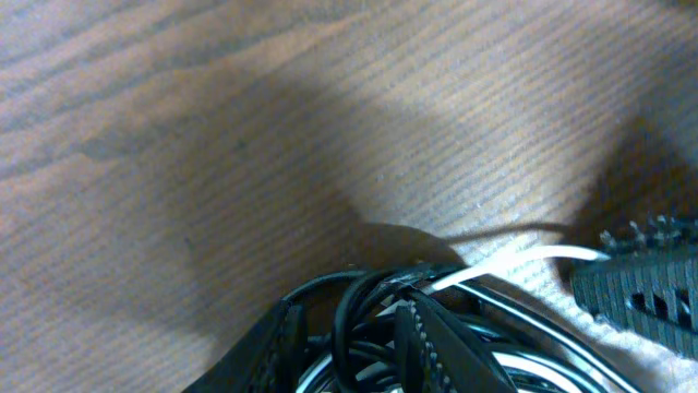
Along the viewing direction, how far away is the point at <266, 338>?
7.2 cm
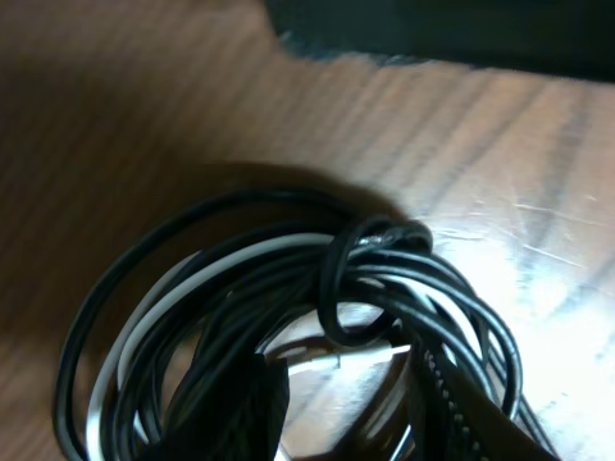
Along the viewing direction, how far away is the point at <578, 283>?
13.7 cm
